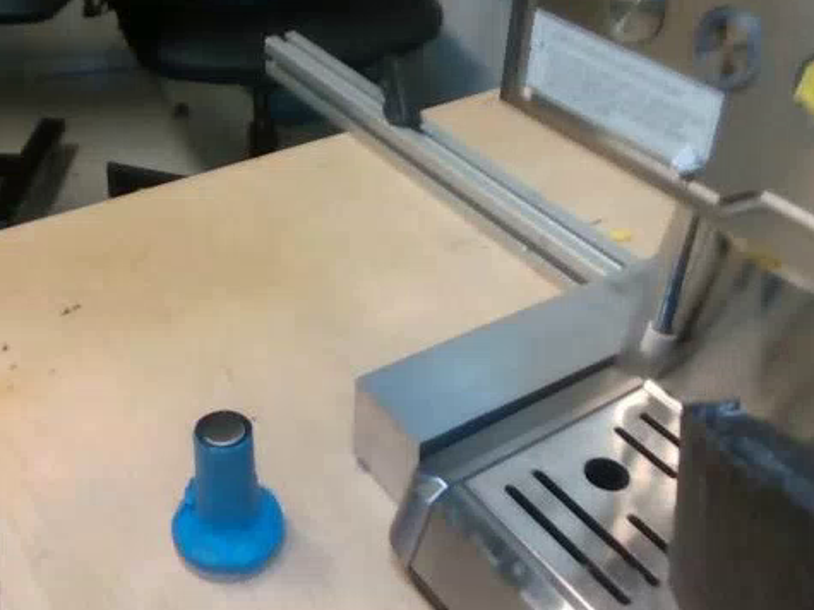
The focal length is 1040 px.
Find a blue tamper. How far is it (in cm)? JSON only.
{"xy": [228, 523], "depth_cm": 45.4}
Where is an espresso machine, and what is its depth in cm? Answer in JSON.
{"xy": [609, 463], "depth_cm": 44.3}
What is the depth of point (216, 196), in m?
0.714
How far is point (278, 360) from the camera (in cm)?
57.8
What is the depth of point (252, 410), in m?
0.547
